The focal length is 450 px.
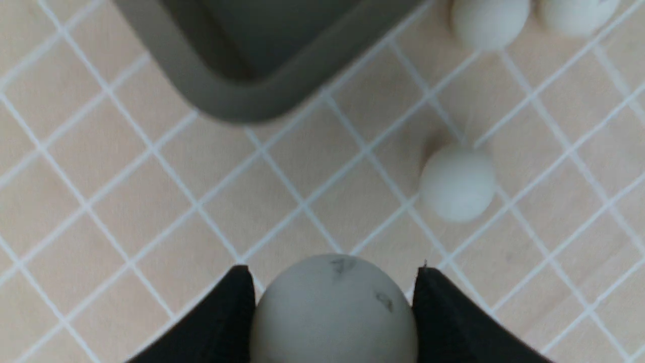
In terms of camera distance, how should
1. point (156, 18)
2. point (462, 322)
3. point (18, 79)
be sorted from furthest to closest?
point (18, 79)
point (156, 18)
point (462, 322)

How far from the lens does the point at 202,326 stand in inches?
3.37

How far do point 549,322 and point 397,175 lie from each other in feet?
0.421

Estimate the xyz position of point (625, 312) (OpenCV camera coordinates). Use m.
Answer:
(0.185, 0.077, 0.280)

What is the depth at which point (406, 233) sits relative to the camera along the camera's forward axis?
10.70 inches

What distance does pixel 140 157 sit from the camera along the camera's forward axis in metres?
0.262

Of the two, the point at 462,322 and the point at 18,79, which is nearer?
the point at 462,322

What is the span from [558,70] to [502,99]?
39 millimetres

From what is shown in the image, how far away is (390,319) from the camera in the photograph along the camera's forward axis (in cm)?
9.7

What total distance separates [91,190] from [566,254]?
0.927 ft

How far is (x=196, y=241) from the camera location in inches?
10.41

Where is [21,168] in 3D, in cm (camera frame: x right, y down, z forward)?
(-17.1, -1.1, 25.8)

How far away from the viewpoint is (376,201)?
0.888 ft

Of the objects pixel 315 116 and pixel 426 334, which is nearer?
pixel 426 334

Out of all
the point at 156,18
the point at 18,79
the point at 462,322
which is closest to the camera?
the point at 462,322

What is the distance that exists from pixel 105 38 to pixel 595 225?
0.309 metres

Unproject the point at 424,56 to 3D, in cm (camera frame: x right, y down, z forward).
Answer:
(5.9, -7.8, 27.1)

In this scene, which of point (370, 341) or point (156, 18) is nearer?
point (370, 341)

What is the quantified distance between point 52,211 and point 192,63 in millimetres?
148

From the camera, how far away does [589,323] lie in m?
0.278

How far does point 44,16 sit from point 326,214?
0.195 metres

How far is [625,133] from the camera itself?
0.915ft

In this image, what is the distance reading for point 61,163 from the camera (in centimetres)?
26.0
